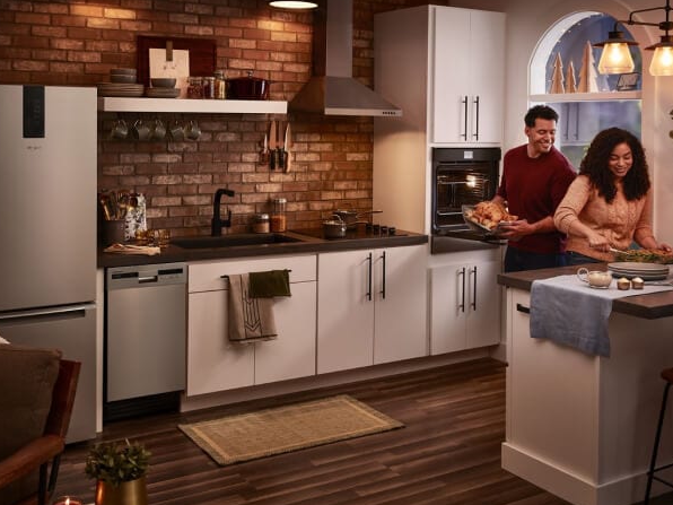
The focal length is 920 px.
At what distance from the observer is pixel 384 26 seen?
6523mm

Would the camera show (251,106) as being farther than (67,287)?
Yes

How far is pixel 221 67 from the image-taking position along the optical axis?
5.97 metres

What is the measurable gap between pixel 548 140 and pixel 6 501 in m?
4.17

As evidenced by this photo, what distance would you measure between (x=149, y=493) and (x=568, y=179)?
3.31 meters

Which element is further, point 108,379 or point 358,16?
point 358,16

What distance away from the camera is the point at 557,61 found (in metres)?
6.29

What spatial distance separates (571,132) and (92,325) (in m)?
3.55

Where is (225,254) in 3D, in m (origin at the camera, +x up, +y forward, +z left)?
(-0.01, 5.37, 0.65)

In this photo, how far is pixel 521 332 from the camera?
175 inches

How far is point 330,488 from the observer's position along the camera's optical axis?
4326 millimetres

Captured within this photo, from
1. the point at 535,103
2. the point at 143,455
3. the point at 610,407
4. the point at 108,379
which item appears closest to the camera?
the point at 143,455

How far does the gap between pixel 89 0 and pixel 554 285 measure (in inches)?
127

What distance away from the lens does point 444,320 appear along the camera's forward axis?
6.40 metres

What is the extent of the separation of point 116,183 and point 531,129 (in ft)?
8.99

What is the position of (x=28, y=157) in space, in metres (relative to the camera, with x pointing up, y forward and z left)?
(0.48, 4.59, 1.54)

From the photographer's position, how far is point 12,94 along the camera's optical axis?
4510 mm

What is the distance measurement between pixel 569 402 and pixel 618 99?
2373mm

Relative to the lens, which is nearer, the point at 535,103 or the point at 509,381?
the point at 509,381

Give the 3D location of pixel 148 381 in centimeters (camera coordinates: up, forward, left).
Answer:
(-73, 520, 107)

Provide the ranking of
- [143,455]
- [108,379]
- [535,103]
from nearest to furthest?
[143,455] → [108,379] → [535,103]

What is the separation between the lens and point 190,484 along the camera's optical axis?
4358 mm

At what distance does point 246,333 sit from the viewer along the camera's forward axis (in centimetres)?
542
